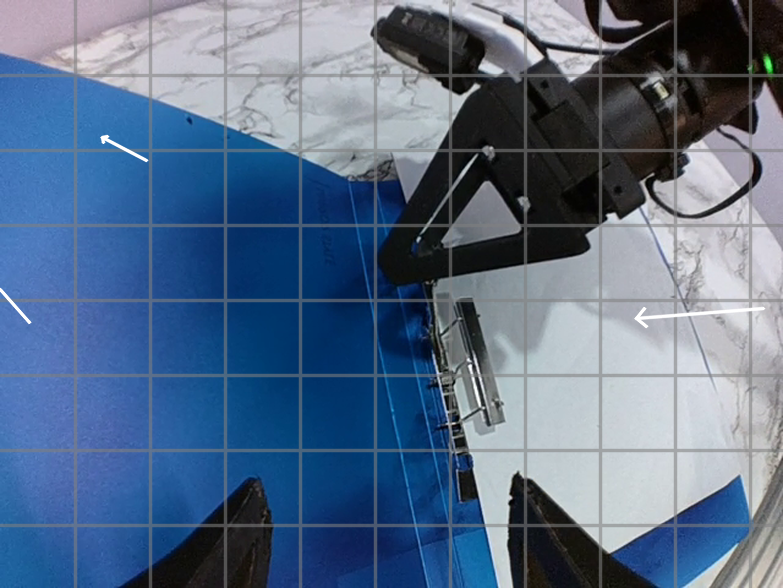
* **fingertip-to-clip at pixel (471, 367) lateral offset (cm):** 4.2 to the right
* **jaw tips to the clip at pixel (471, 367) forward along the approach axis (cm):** 10.9
